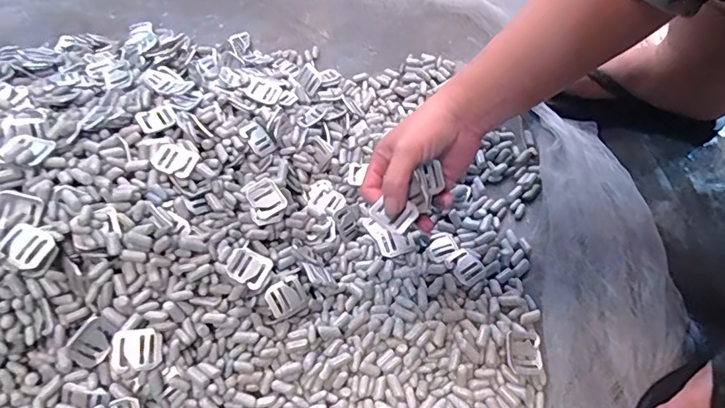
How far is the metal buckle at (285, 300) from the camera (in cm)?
41.2
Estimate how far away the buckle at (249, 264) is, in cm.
40.7
